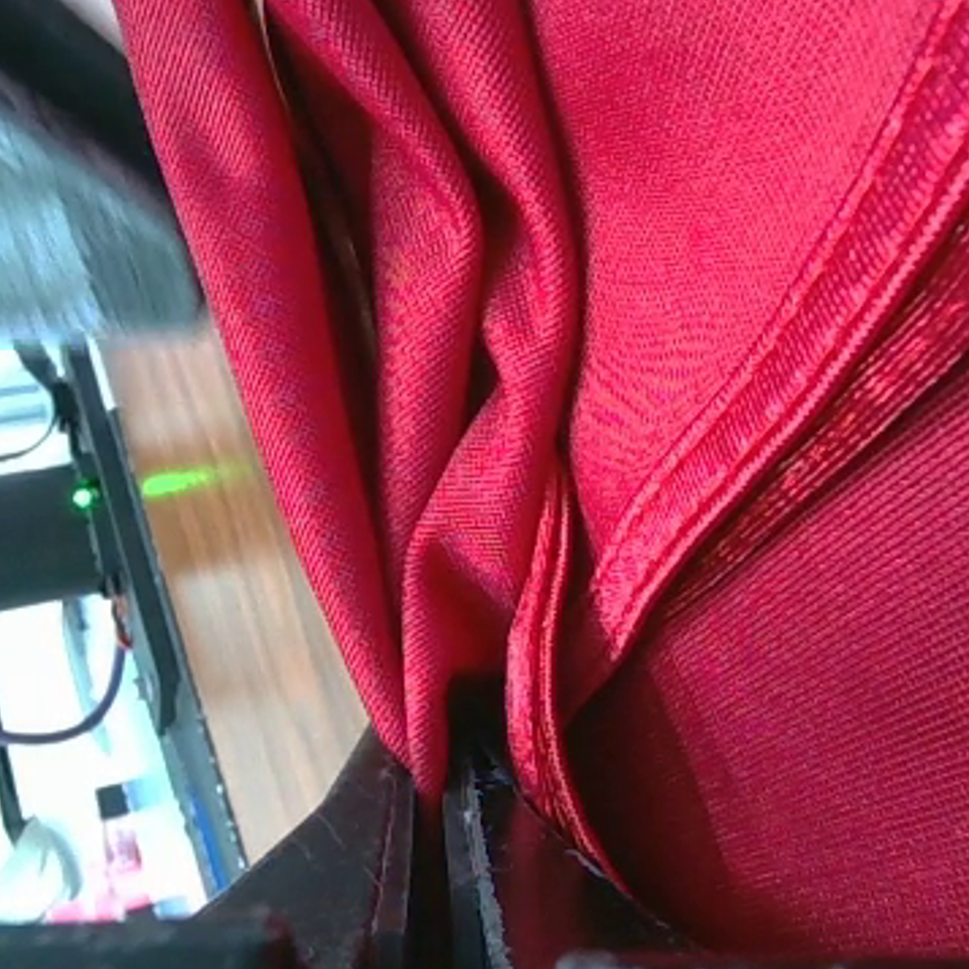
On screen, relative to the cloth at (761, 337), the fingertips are lower.
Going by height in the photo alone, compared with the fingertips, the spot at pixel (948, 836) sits lower.
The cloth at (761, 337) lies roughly 3.4 in from the fingertips.
